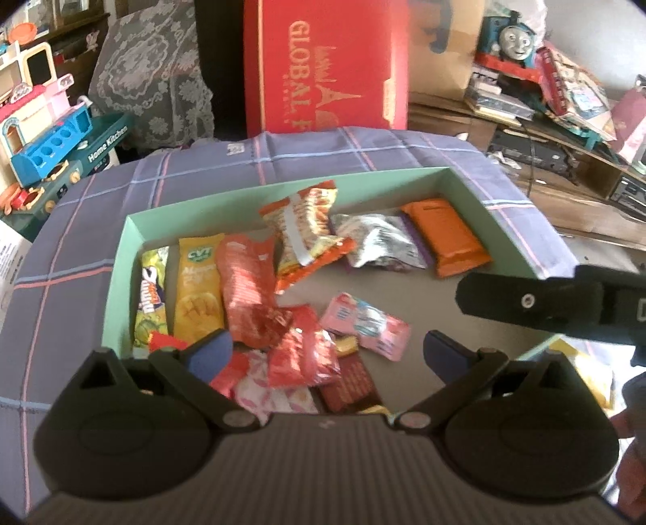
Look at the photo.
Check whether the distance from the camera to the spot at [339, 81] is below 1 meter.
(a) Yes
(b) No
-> a
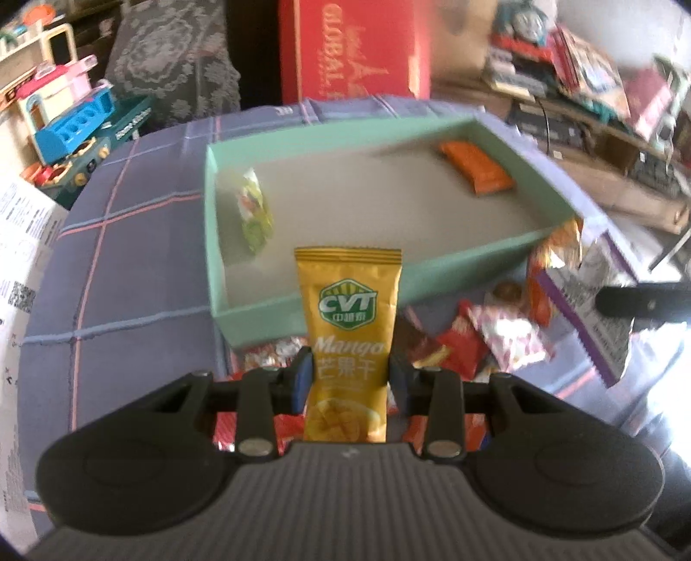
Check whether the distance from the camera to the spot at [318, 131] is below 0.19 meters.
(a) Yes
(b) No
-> b
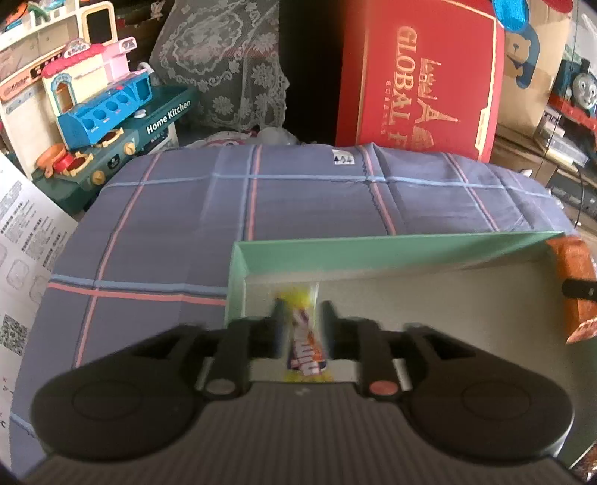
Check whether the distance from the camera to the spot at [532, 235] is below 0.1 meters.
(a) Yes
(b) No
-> b
